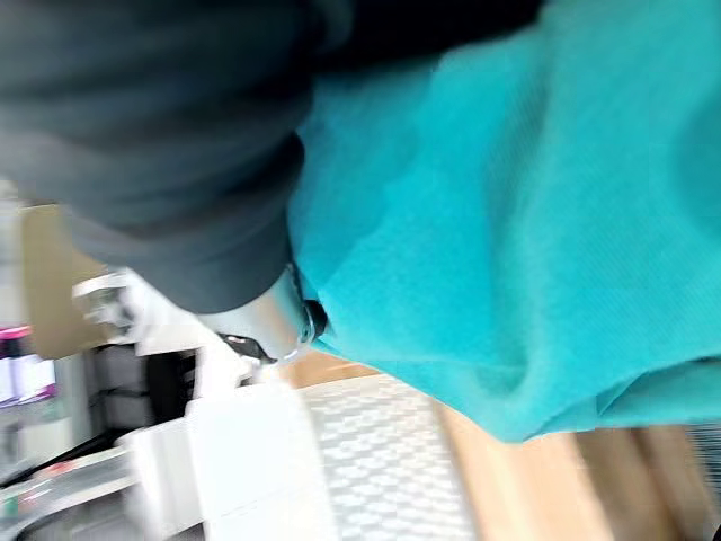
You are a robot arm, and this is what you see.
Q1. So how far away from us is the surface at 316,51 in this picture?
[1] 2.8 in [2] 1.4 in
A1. 1

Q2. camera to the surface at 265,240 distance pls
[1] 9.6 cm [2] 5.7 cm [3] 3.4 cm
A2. 1

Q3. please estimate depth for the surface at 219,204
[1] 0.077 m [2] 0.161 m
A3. 1

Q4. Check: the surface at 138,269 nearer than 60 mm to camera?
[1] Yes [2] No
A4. 2

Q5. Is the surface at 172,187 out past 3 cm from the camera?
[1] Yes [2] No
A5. 1

